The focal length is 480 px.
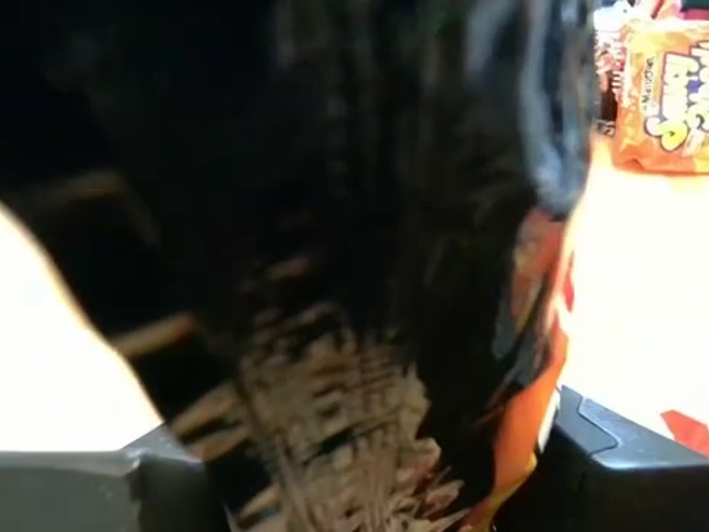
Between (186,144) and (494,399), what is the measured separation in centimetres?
4.9

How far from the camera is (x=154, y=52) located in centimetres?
3.7

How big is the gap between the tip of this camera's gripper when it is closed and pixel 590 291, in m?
0.24

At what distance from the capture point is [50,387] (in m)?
0.24

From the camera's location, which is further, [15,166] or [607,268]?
[607,268]

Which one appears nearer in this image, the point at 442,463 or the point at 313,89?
the point at 313,89

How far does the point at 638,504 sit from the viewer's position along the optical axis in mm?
51

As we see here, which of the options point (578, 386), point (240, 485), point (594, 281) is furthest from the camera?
point (594, 281)

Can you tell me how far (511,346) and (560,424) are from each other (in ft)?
0.05

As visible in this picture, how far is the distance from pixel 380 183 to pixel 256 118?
1.3 centimetres

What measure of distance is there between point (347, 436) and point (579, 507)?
0.03m

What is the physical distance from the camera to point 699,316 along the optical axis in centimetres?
29.4

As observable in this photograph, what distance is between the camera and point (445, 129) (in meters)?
0.05

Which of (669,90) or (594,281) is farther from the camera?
(669,90)

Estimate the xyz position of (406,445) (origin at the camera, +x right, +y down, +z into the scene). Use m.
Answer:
(0.007, 0.023, 0.060)

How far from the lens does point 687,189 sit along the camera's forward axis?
0.38m

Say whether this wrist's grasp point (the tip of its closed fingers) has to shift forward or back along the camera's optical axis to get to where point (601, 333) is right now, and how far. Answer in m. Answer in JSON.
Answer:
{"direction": "forward", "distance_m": 0.171}

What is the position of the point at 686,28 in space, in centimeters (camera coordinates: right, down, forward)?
(26.1, -18.7, 38.9)

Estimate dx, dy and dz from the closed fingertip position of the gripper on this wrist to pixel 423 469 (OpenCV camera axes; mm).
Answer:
(5, 7, -46)

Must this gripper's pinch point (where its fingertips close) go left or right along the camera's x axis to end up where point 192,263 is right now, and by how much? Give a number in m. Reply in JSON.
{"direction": "left", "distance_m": 0.020}

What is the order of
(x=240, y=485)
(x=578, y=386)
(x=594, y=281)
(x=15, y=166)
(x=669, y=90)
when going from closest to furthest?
(x=15, y=166), (x=240, y=485), (x=578, y=386), (x=594, y=281), (x=669, y=90)

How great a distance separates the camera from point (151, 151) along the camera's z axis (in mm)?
39

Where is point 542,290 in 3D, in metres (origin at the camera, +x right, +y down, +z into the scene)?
(0.023, 0.003, 0.060)

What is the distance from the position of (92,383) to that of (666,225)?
384 mm

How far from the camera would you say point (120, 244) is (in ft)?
0.14

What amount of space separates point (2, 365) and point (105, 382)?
5.8 cm

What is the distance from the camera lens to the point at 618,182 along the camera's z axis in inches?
14.97
